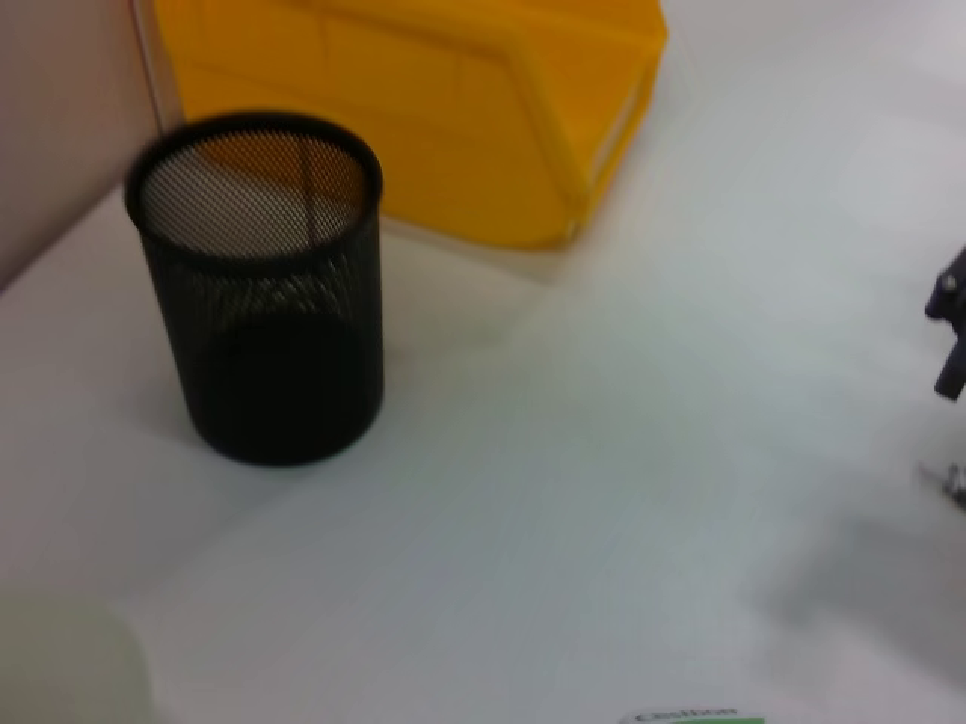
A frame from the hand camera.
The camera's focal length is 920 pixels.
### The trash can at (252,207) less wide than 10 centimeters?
Yes.

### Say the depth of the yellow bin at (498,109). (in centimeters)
38.0 centimeters.

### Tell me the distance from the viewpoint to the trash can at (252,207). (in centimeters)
35.5 centimeters.

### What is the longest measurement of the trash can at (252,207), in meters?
0.130 meters.

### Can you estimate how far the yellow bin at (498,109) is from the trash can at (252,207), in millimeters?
108 millimeters.

